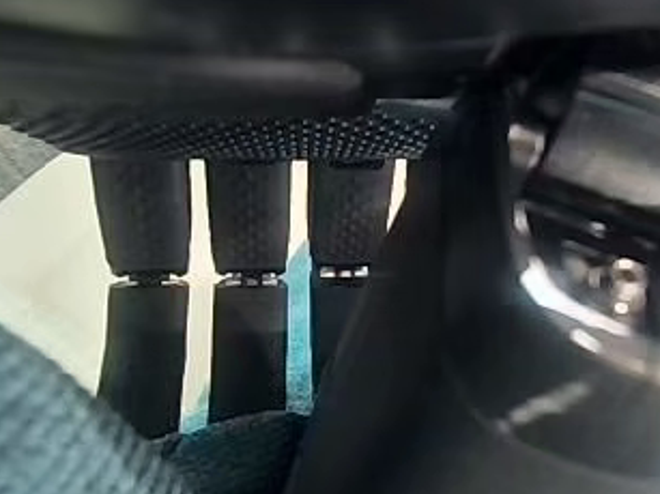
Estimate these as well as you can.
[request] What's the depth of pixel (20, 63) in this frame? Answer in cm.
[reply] 6.2 cm.
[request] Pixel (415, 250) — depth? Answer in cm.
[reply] 6.3 cm.
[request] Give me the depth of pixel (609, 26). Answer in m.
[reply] 0.056 m.
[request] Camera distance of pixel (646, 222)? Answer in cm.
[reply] 6.2 cm.
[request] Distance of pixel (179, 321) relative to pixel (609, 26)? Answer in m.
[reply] 0.102 m.
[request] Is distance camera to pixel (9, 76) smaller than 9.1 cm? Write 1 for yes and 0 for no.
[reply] 1
